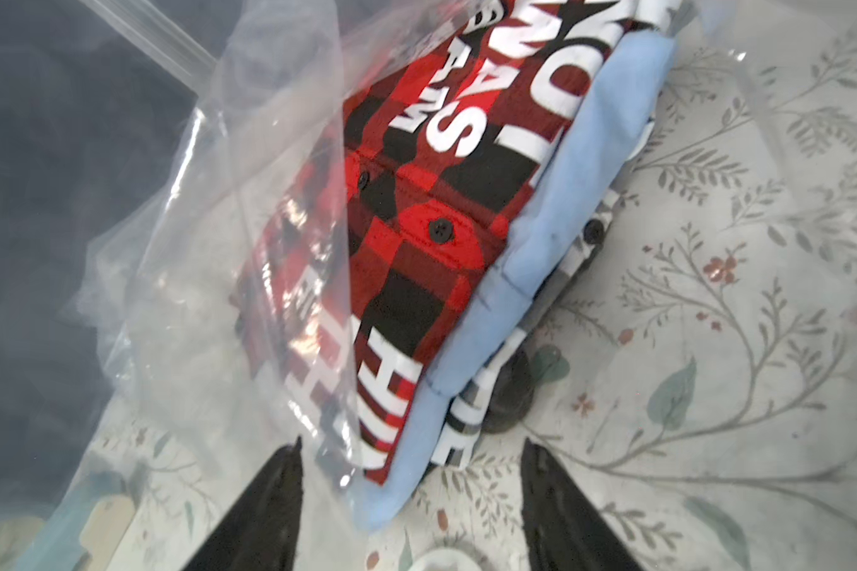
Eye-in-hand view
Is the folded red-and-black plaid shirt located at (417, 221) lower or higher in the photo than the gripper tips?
Higher.
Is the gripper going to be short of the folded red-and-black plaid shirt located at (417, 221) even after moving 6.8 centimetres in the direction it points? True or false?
True.
